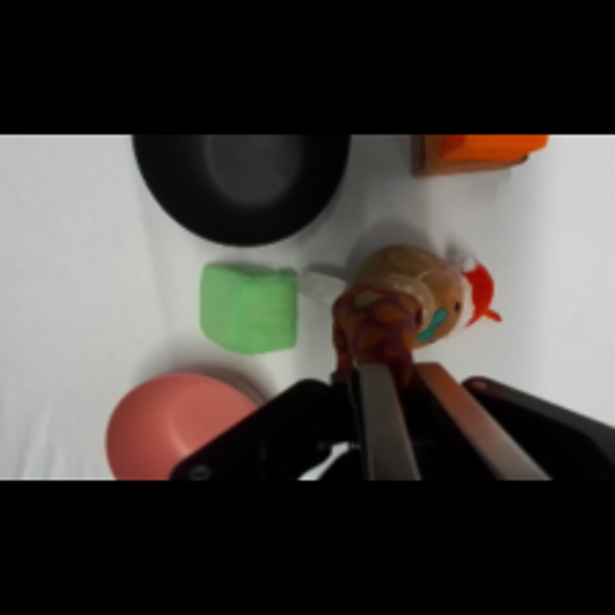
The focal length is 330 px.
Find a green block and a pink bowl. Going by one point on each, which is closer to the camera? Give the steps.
Green block: at (245, 311), depth ≈ 31.2 cm
Pink bowl: at (163, 421), depth ≈ 37.9 cm
Comparison: 31.2 < 37.9
Closer to the camera: green block
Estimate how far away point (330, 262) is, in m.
0.34
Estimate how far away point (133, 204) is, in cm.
33.8
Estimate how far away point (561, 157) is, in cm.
31.2
